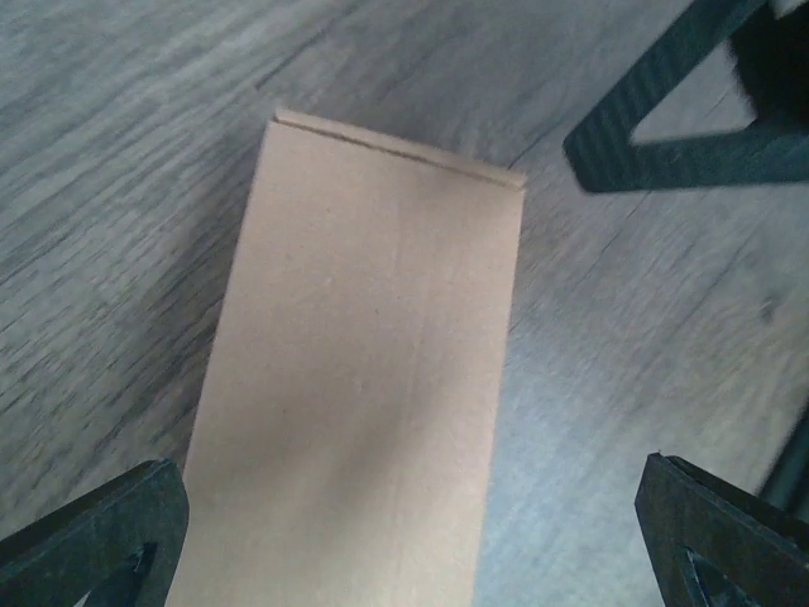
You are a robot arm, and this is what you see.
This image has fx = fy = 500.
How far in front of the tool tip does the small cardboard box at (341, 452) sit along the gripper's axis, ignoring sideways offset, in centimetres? 4.3
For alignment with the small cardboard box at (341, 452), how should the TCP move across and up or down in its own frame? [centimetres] 2.1 left; 2.9 down
